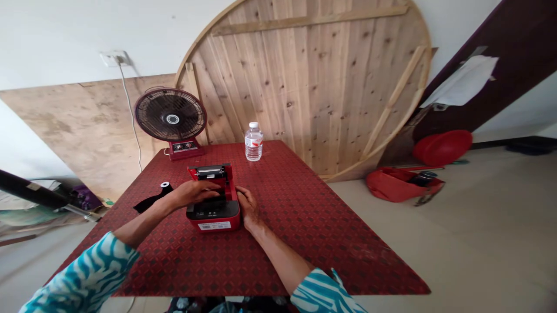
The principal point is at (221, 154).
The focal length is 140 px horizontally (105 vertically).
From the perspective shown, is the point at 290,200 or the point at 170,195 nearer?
the point at 170,195

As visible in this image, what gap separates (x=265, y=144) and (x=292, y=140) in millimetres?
370

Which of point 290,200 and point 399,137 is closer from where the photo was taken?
point 290,200

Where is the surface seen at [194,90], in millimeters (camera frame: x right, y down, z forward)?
(-148, -461, 755)

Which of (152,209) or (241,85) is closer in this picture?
(152,209)

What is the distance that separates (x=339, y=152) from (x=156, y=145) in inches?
55.85

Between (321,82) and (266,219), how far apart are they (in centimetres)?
99.0

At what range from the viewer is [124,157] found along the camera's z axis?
1.028m

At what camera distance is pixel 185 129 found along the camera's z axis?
2.135ft

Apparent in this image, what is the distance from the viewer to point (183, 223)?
0.386m

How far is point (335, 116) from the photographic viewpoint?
928 mm

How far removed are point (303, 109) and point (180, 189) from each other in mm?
951

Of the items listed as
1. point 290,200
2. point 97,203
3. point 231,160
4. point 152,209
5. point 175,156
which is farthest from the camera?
point 97,203

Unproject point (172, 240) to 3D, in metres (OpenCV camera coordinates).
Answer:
(-0.120, 0.281, 0.346)

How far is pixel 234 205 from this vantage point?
0.322 metres

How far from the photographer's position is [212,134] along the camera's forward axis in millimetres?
911

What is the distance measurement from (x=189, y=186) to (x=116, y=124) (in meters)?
0.878

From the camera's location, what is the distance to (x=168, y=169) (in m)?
0.642

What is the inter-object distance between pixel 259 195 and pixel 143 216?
331mm

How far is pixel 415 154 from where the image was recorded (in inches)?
60.88

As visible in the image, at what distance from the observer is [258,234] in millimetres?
307

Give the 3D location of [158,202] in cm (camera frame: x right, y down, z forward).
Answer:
(-12.8, 12.9, 28.7)

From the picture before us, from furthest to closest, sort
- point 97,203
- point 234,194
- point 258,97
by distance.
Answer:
point 97,203
point 258,97
point 234,194
